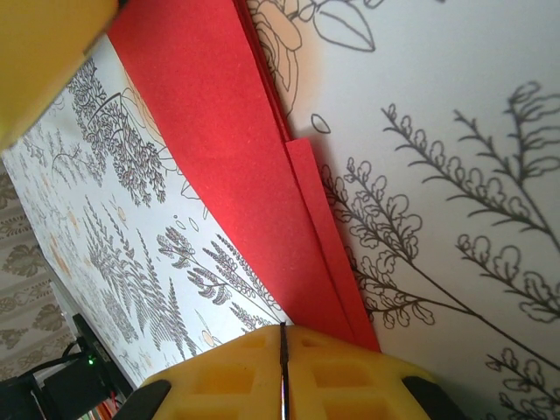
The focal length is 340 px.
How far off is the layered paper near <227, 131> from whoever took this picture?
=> I'd say 3.1 in.
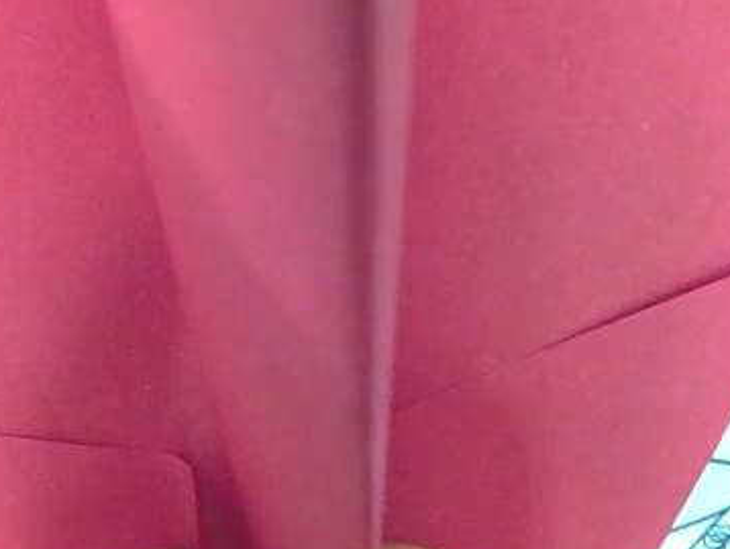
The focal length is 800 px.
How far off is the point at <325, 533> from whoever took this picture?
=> I'd say 3.1 in.
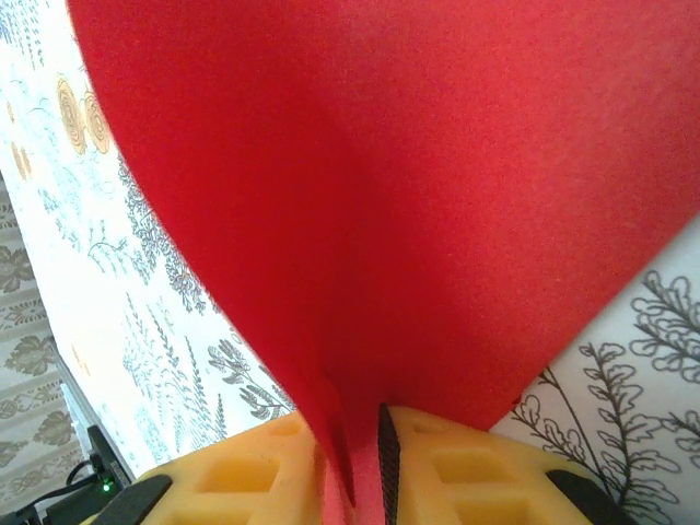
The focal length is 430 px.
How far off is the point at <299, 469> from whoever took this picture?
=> I'd say 2.5 in.
